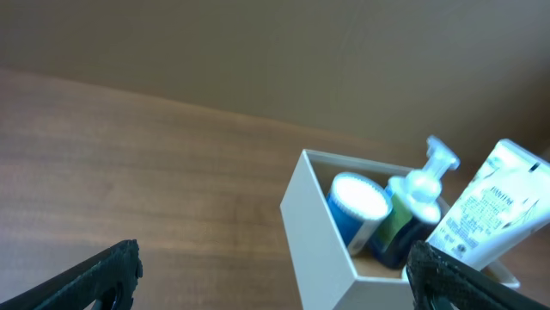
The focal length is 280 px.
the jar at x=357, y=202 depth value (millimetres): 344
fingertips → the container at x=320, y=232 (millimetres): 201
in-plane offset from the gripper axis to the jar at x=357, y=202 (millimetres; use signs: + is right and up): (101, -131)
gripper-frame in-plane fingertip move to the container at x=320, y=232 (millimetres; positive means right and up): (46, -124)
